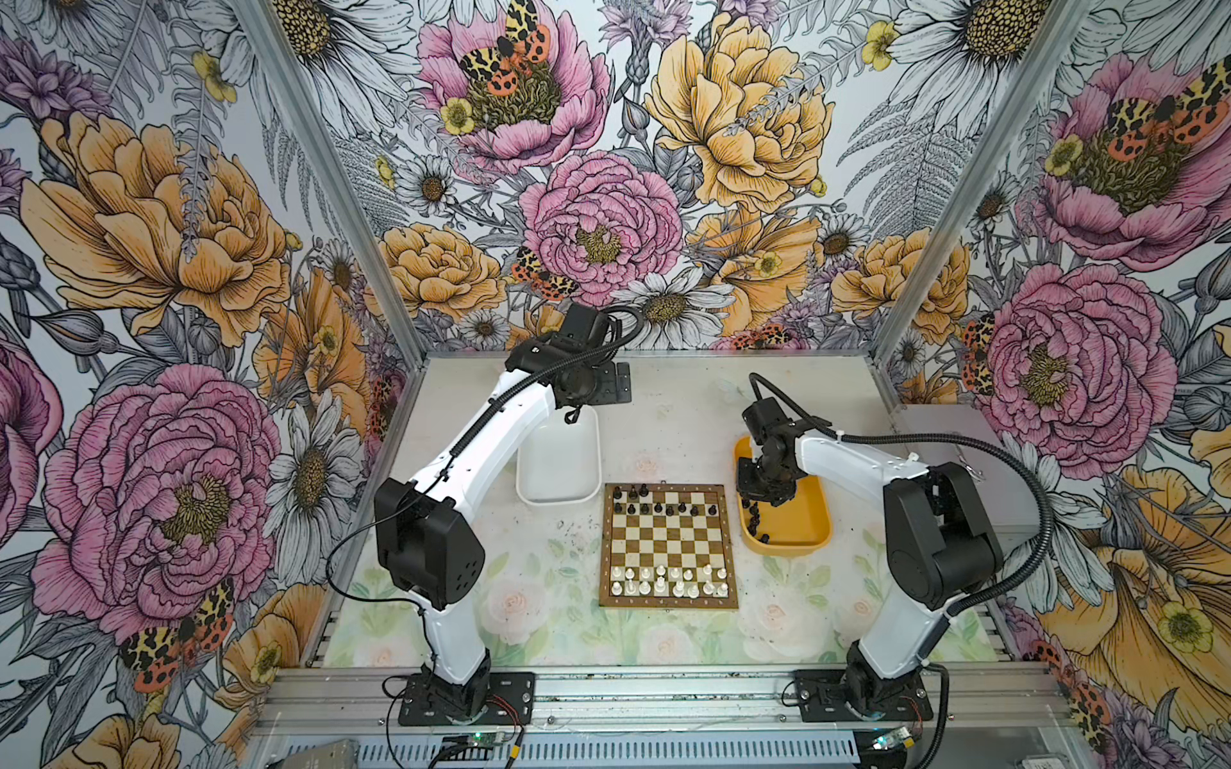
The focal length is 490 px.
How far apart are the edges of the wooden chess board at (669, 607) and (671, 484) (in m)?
0.235
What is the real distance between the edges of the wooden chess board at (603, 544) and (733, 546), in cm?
24.1
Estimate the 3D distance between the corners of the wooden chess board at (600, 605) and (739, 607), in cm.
23.9
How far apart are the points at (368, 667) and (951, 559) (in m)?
0.848
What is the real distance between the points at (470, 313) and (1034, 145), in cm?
115.6
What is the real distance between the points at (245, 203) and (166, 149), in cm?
12.2
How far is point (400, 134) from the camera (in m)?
0.883
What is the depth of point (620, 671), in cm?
78.9
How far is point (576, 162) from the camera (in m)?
0.927
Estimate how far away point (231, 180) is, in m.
0.698
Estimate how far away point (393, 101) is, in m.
0.842
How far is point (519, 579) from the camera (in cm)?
87.7
